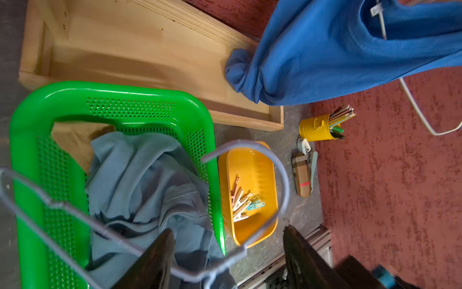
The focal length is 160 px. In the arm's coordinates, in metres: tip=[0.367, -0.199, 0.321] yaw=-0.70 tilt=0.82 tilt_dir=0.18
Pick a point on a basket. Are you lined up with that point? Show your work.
Basket: at (138, 109)
Where the gripper would land, going straight down: (156, 190)
Gap right in the picture ≈ -0.032 m
Gap up in the picture ≈ 0.136 m
Picture right, in the arm's axes = (cos(yaw), sin(yaw)) = (cos(-0.70), sin(-0.70)) = (0.765, -0.644)
Picture up, in the arm's axes = (-sin(yaw), cos(yaw)) = (0.644, 0.765)
Move = gap right · picture right + gap up · picture up = -0.032 · (0.765, -0.644) + 0.136 · (0.644, 0.765) = (0.063, 0.125) m
New position = tip + move = (0.367, -0.199) + (0.063, 0.125) = (0.430, -0.074) m
Length of the move = √(0.063² + 0.125²) = 0.140 m
Lined up (within 0.02 m)? 0.140 ≥ 0.02, so no
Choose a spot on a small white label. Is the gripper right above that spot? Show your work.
Small white label: at (376, 12)
Where the gripper would land, going straight down: (156, 190)
Gap right in the picture ≈ 0.261 m
Gap up in the picture ≈ 0.260 m
Picture right, in the arm's axes = (cos(yaw), sin(yaw)) = (cos(-0.70), sin(-0.70)) = (0.765, -0.644)
Picture up, in the arm's axes = (-sin(yaw), cos(yaw)) = (0.644, 0.765)
Move = gap right · picture right + gap up · picture up = 0.261 · (0.765, -0.644) + 0.260 · (0.644, 0.765) = (0.367, 0.031) m
New position = tip + move = (0.367, -0.199) + (0.367, 0.031) = (0.734, -0.168) m
Length of the move = √(0.367² + 0.031²) = 0.368 m
Lined up (within 0.02 m)? 0.368 ≥ 0.02, so no
